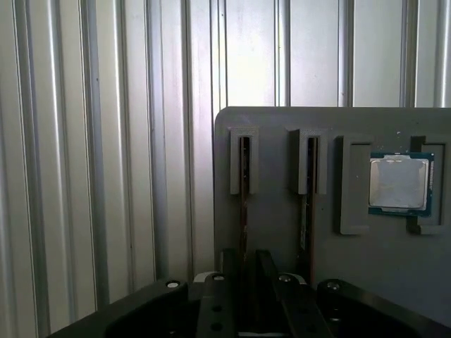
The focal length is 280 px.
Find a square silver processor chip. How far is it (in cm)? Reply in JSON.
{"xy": [398, 176], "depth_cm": 15.9}
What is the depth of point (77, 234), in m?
0.178
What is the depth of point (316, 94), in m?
0.171
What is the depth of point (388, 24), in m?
0.168
